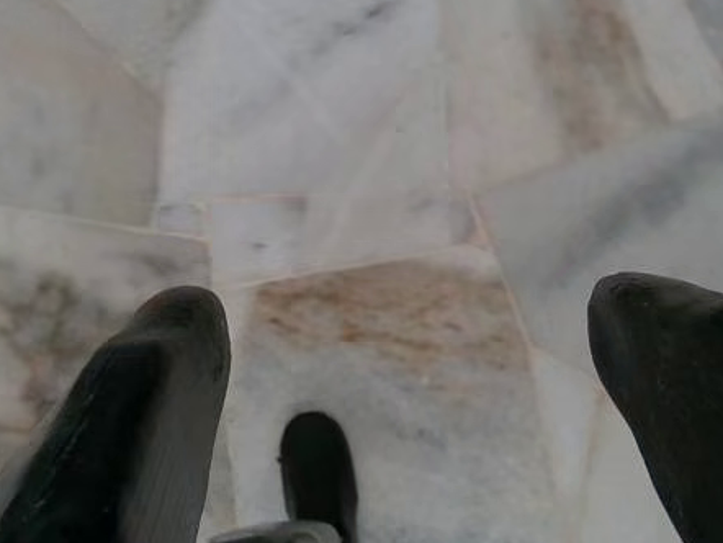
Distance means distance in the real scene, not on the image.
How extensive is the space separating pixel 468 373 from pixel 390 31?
391mm

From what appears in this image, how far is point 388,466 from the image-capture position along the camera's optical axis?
664 millimetres

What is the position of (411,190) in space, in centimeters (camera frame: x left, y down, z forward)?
(-5.4, -8.7, 71.3)

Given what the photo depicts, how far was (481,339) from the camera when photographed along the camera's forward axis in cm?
68.4

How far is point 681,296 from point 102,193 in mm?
718

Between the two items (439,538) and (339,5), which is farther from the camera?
(339,5)

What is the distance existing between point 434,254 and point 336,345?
0.141 metres

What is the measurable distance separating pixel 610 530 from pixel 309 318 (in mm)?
363

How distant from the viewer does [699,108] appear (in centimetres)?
73.6

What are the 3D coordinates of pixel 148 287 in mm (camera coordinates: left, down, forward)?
(228, 17, 700)

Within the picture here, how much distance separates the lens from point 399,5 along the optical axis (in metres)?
0.752

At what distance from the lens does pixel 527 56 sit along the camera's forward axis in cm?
74.3

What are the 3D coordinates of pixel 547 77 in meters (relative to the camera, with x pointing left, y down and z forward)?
(-0.208, -0.217, 0.739)

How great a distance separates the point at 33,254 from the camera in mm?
709

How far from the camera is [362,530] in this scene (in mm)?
655

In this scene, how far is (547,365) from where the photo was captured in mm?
679

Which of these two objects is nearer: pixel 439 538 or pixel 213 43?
pixel 439 538

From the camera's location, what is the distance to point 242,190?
715mm

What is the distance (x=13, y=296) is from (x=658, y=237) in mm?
695

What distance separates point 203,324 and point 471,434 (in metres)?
0.613
